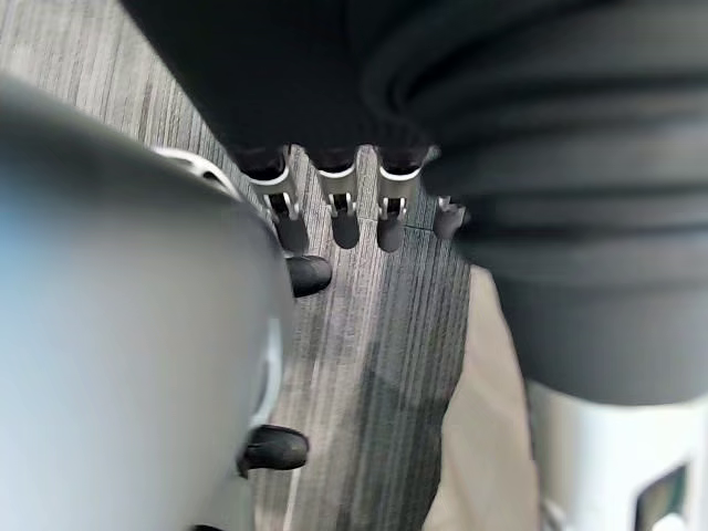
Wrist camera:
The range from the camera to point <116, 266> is 4 inches.
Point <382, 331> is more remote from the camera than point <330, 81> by 20 inches.
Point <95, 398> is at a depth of 4 inches.
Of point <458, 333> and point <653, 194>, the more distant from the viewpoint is point <458, 333>.
